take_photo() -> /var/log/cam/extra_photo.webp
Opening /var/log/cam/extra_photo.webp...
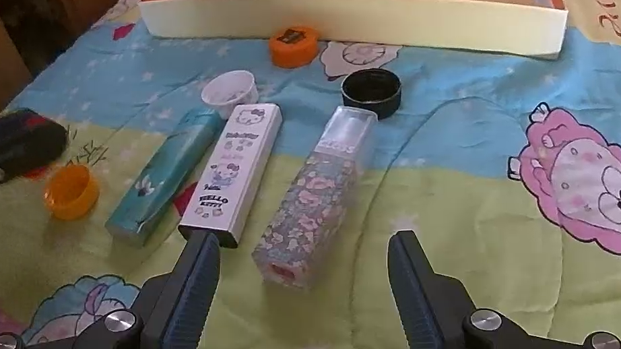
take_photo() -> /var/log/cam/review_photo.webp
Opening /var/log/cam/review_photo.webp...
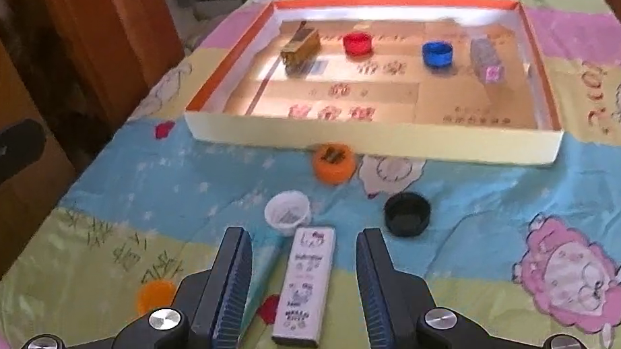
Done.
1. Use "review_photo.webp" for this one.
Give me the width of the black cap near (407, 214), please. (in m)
It measures about 0.030m.
